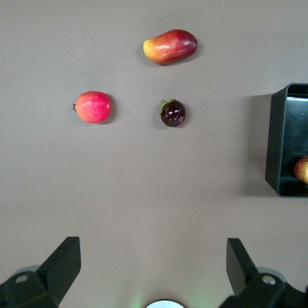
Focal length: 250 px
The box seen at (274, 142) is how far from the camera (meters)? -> Depth: 0.557 m.
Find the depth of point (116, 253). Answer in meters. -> About 0.685 m.
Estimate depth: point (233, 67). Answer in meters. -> It's roughly 0.588 m from the lens.
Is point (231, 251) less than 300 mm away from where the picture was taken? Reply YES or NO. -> YES
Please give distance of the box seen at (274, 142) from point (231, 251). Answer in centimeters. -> 49.1 cm
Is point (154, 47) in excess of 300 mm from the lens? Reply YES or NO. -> YES
